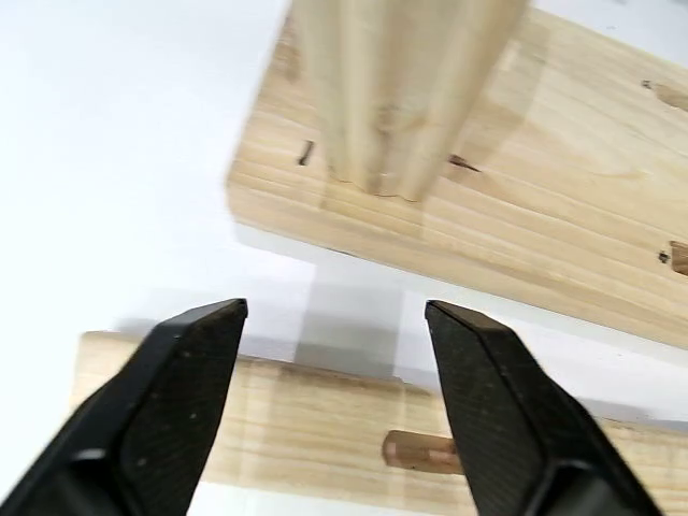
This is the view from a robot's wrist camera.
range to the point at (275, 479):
10.5 centimetres
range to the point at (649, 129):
16.7 centimetres
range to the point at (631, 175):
15.5 centimetres
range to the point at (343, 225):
12.9 centimetres
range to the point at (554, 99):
16.1 centimetres
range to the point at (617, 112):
16.7 centimetres
